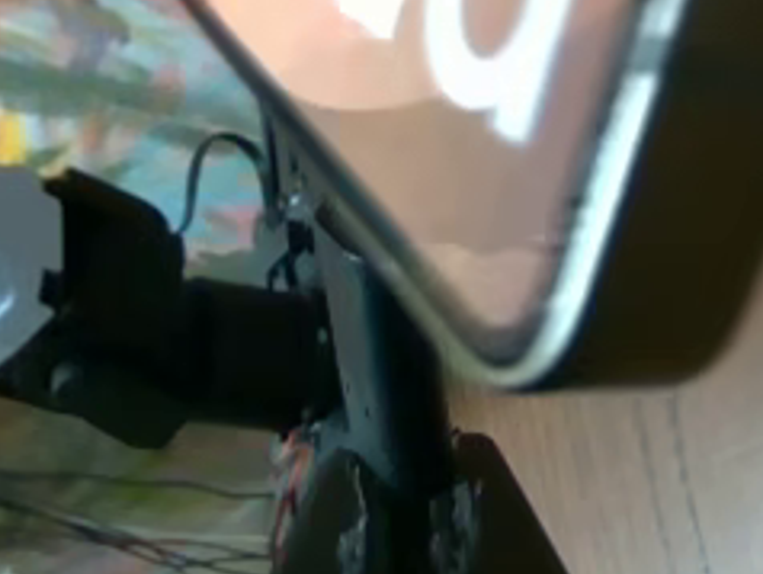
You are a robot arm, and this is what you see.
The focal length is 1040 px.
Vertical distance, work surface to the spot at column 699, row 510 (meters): 0.000
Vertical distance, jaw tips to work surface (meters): 0.205
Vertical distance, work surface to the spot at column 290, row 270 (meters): 0.026
